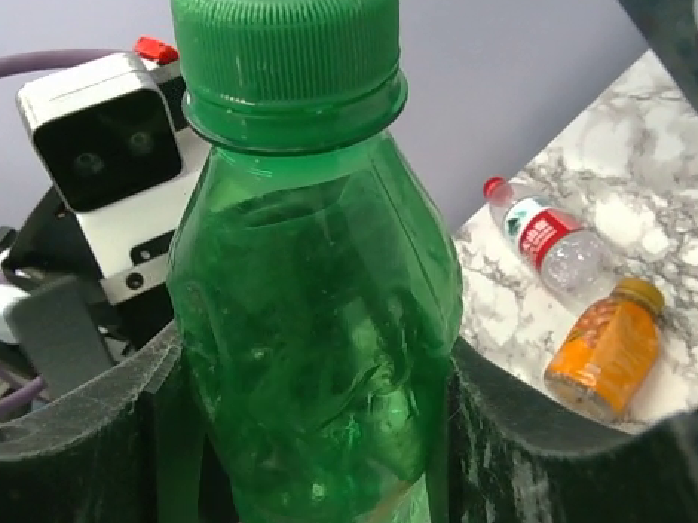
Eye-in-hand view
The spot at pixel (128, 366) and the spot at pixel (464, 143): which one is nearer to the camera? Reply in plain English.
Pretty sure it's the spot at pixel (128, 366).
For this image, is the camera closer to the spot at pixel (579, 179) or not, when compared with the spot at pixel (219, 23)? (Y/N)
N
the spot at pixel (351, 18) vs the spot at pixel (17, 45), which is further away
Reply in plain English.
The farther one is the spot at pixel (17, 45).
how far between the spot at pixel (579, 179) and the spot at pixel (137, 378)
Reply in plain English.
Best guess: 66.4 cm.
